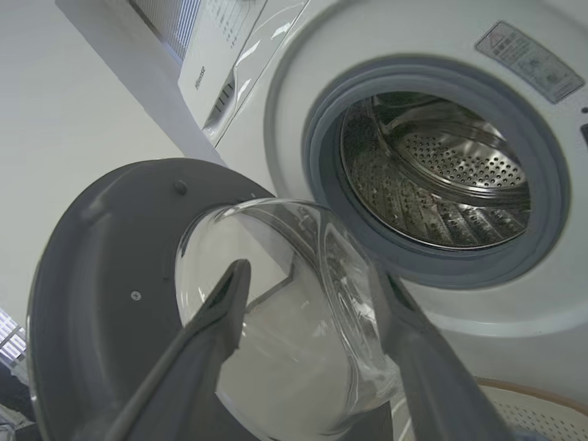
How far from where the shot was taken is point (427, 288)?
460mm

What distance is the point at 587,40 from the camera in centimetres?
17.8

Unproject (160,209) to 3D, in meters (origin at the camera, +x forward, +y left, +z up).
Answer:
(0.264, 0.116, 0.009)

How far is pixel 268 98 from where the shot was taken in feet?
1.266

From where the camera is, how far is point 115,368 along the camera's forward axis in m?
0.190

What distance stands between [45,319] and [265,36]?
12.90 inches

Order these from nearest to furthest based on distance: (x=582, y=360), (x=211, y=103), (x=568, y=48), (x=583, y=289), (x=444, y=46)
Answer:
(x=568, y=48)
(x=444, y=46)
(x=583, y=289)
(x=582, y=360)
(x=211, y=103)

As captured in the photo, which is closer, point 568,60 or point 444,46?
point 568,60

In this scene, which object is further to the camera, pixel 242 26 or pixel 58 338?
pixel 242 26

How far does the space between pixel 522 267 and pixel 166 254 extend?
0.372 metres

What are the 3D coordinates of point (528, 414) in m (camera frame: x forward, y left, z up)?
(0.411, -0.335, -0.279)

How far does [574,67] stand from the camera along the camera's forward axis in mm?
194

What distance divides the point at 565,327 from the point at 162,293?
0.427 metres

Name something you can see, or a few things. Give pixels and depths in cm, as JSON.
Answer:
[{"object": "washing machine door", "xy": [105, 257], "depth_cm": 22.4}]

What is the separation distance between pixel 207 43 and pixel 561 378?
2.159 feet

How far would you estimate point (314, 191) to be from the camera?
1.571ft

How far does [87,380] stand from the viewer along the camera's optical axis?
0.185 m

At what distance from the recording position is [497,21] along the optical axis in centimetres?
20.6
